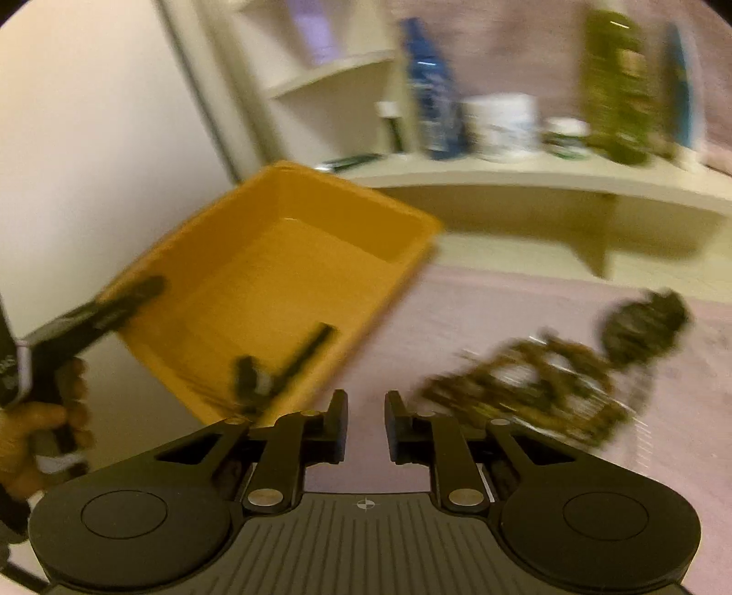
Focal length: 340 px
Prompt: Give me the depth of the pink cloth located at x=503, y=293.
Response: 284 millimeters

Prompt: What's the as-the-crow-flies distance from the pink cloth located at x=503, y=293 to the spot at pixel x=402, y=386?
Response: 124 millimeters

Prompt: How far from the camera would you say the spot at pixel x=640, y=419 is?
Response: 157 millimeters

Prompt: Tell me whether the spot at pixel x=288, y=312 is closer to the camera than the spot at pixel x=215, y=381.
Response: no

